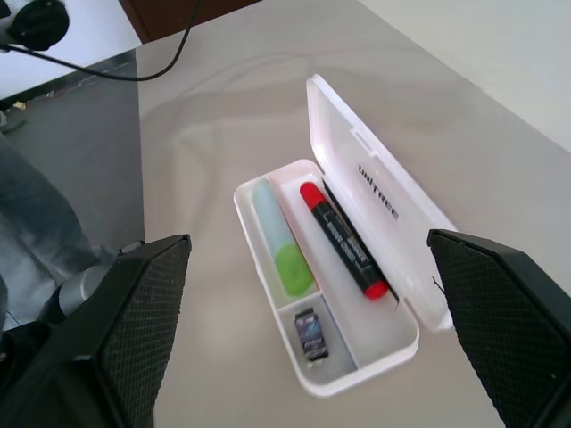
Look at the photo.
The camera depth at the point at [550, 128] is 32.2 cm.
Seen from the camera, the point at [297, 382] lies at a depth of 24.4 cm.
The point at [366, 241] sits 29.3 cm from the camera.
Between the point at [455, 244] and the point at [360, 39], the one more in the foreground is the point at [455, 244].
From the lens, the point at [521, 291] is about 6.5 cm away.
The camera sees the point at [525, 370] at a depth of 6.3 cm.
Taking depth into account, the point at [360, 39] and the point at [550, 128] are 28.3 cm apart.
The real-world distance between the point at [455, 244] and the point at [366, 241] is approximately 20.7 cm.
